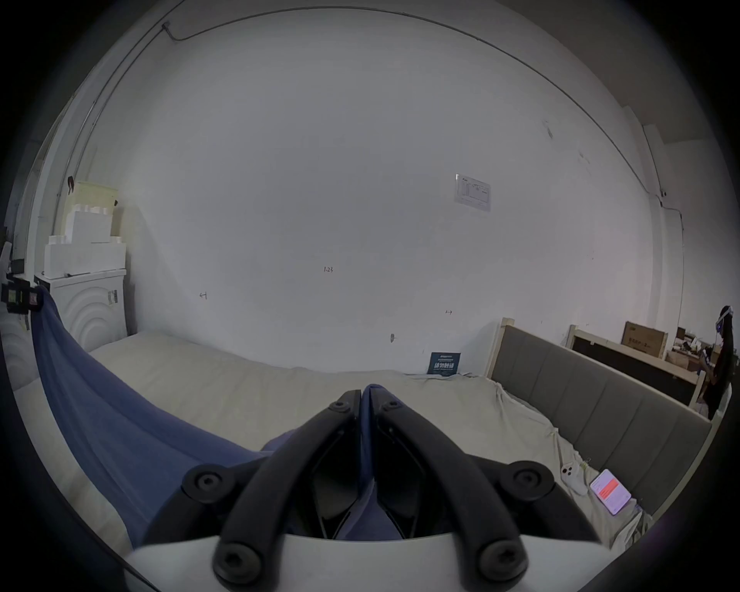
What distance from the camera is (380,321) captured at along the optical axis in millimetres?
1013

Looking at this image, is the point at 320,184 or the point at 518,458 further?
the point at 320,184

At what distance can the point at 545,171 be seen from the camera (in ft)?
3.321

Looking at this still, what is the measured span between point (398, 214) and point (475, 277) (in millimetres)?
500

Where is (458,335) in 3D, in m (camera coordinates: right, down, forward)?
(0.457, 0.204, 1.074)

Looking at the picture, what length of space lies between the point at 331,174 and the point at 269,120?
0.484 metres

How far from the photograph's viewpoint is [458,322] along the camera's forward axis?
3.494 feet

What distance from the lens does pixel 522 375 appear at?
0.785 metres

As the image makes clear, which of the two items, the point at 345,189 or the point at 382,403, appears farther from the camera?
the point at 345,189

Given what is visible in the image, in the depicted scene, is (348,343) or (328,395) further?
(348,343)

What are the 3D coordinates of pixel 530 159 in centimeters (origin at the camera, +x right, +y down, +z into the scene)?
(104.7, -89.4, 98.9)

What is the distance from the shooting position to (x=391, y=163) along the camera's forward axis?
0.915 metres

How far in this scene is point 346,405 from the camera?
0.088 m

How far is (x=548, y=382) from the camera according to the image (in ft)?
2.066

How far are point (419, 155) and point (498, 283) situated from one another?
784 mm

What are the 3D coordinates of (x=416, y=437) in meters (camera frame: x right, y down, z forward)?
(0.016, 0.048, 0.064)

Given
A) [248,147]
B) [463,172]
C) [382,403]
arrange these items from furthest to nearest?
[463,172] → [248,147] → [382,403]

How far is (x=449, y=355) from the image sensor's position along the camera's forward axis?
3.558ft

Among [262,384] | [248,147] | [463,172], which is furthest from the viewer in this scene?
[463,172]

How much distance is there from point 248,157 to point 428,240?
97.0 centimetres

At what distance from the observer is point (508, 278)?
1.070 m

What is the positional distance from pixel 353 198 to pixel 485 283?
78.6 cm

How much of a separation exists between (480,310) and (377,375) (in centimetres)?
63.0
